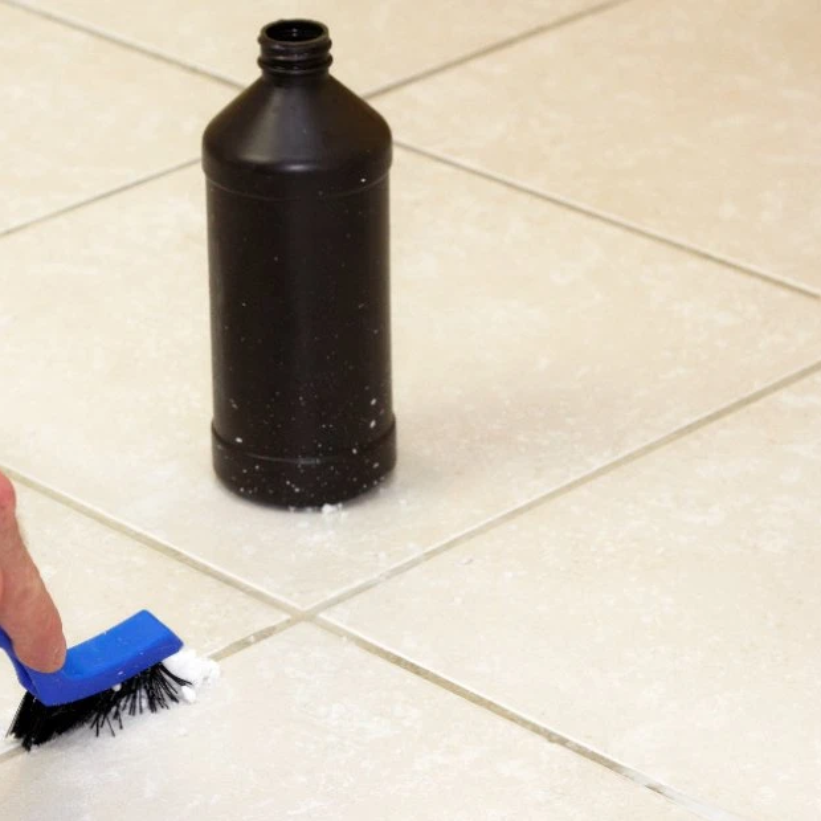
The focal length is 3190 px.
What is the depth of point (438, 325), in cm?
134.6
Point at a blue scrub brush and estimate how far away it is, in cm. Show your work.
Location: (96, 679)
Endpoints: (19, 703), (183, 646)
Size in the image = √((183 - 19)² + (703 - 646)²) = 174 px
Actual size ≈ 5.9 cm
Depth = focal length · actual size / size in the image = 3190 · 5.9 / 174 = 108.2 cm
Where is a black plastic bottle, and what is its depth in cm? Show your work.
Location: (298, 278)
Endpoints: (294, 21), (303, 503)
Size in the image = √((303 - 294)² + (503 - 21)²) = 482 px
Actual size ≈ 17.7 cm
Depth = focal length · actual size / size in the image = 3190 · 17.7 / 482 = 117.1 cm
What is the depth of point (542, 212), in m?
1.44
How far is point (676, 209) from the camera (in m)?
1.43
